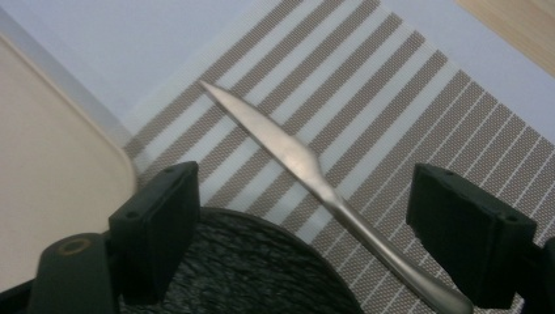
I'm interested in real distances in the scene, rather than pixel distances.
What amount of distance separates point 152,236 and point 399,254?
170mm

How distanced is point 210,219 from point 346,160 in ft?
0.33

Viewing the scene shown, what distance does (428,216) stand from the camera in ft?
0.29

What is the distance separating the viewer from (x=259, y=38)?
0.22m

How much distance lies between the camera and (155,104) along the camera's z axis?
20.3cm

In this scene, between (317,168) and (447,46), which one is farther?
(447,46)

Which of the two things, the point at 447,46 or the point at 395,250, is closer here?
the point at 395,250

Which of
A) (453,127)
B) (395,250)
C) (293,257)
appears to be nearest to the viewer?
(293,257)

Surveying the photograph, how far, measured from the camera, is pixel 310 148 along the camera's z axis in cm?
20.1

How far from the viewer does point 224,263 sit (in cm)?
17.1

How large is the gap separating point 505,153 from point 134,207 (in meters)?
0.24

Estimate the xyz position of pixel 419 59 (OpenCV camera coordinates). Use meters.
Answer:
(0.110, -0.075, 0.219)

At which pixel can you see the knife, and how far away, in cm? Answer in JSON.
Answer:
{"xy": [313, 177], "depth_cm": 19.6}

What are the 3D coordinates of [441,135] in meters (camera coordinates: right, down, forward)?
(0.120, -0.016, 0.207)

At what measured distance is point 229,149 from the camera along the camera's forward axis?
19.9 cm

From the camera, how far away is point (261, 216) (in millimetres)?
191

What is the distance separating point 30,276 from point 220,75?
177mm

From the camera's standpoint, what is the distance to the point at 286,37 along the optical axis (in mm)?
217
